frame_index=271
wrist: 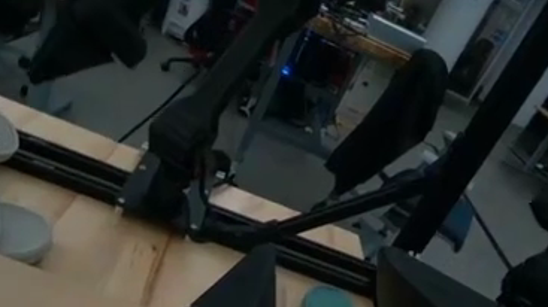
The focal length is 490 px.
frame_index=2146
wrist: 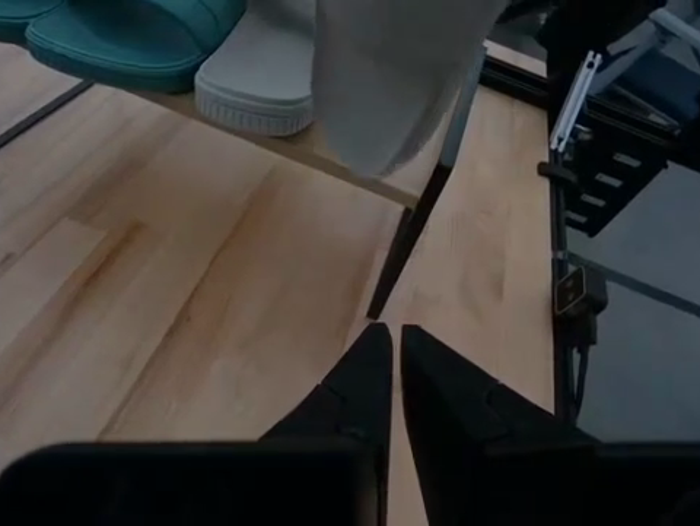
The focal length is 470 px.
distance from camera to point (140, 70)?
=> The depth is 29.9 cm.
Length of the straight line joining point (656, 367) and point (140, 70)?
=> I'd say 195.1 cm.
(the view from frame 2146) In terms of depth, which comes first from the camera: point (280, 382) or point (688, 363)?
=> Point (280, 382) is closer.
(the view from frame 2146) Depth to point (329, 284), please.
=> I'd say 45.1 cm.
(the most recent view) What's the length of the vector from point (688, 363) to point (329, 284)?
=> I'd say 188.4 cm.
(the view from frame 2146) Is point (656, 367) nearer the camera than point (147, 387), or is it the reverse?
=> It's point (147, 387).
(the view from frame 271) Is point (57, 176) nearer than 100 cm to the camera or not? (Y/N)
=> Y
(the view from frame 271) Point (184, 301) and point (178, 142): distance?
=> ~21.2 cm
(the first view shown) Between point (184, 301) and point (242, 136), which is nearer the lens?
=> Point (184, 301) is closer.
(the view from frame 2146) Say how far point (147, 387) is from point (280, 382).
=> Close to 9.9 cm.
